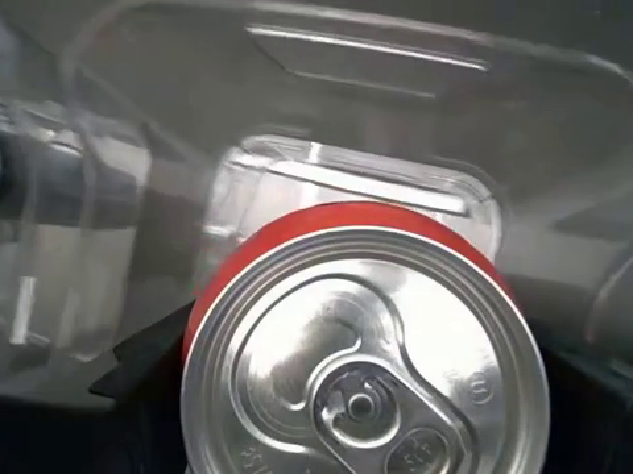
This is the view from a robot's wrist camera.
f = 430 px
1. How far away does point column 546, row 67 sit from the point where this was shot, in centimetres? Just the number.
20.9
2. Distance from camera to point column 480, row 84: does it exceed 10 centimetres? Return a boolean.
true
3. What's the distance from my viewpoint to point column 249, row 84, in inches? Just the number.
9.1
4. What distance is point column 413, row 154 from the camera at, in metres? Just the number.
0.217
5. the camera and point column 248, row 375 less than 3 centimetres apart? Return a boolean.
false
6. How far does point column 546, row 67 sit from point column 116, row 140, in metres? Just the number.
0.229
